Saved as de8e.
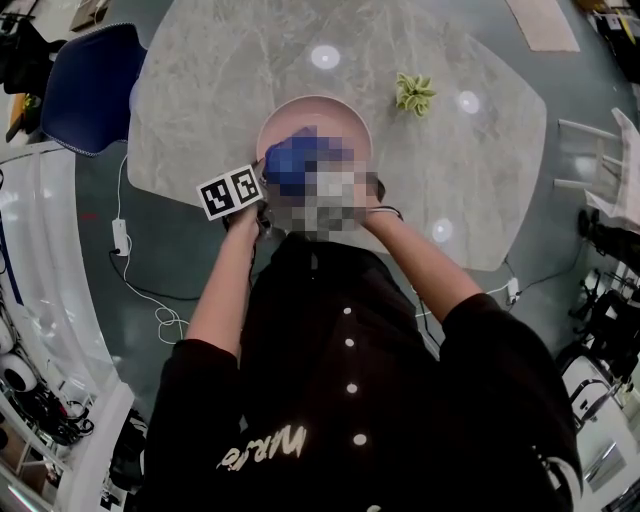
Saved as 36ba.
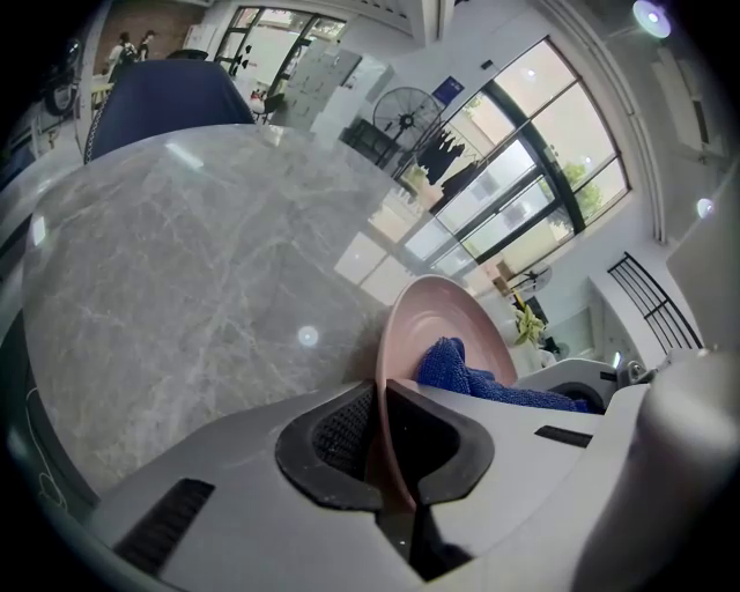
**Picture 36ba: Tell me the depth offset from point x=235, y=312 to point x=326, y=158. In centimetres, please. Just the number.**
18.3

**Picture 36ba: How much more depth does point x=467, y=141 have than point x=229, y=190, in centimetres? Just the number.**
196.4

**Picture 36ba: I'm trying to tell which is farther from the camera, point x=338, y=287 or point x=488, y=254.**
point x=488, y=254

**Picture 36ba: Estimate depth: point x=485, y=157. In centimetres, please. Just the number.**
230.5

